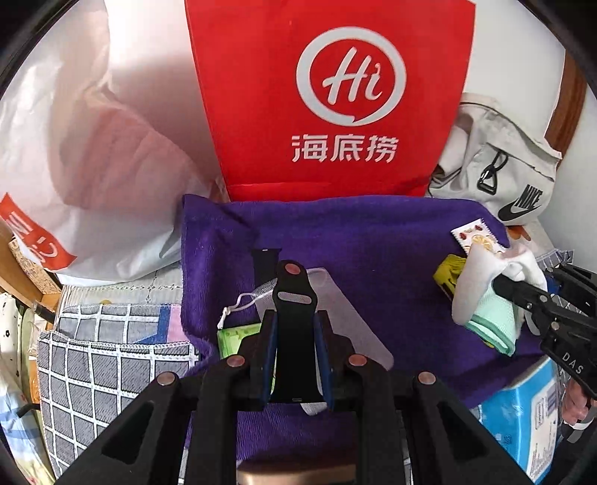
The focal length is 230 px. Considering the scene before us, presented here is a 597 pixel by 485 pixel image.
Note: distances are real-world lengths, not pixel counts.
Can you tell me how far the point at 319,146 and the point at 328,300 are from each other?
12.7 cm

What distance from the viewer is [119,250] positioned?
0.494 ft

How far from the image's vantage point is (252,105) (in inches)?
5.53

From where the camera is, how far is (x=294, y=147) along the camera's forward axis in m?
0.176

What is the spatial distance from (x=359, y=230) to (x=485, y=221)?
177 millimetres

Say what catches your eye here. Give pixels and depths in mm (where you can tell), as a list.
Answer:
- translucent pouch [346, 328]: 166 mm
- black strap [294, 298]: 131 mm
- orange-print sachet [476, 237]: 201 mm
- purple towel [366, 238]: 229 mm
- white plastic bag [93, 149]
- red paper bag [335, 100]: 140 mm

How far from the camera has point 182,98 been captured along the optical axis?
18.7 cm

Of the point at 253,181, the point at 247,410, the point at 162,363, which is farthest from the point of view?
the point at 253,181

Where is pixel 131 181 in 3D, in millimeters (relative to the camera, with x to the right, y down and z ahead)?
(-118, -56, 128)

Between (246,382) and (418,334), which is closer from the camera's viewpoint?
(246,382)

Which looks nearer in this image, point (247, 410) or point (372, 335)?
point (247, 410)

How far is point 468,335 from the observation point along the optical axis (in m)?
0.167

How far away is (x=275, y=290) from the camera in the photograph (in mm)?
132

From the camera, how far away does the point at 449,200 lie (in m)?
0.222

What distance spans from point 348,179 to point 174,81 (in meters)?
0.225

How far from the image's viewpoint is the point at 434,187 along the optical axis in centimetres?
27.1

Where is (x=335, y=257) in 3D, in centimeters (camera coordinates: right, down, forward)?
(3.9, -0.1, 21.8)

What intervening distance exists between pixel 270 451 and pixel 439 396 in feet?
0.363
